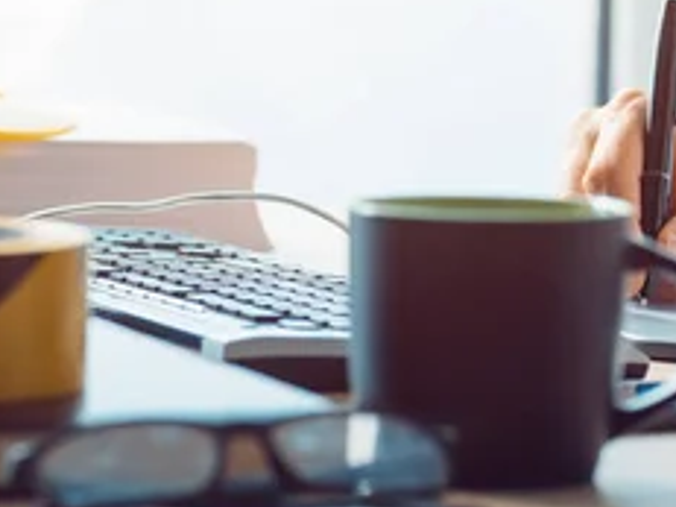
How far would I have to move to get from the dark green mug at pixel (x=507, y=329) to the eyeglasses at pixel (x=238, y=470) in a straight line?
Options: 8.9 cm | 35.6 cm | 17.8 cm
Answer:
8.9 cm
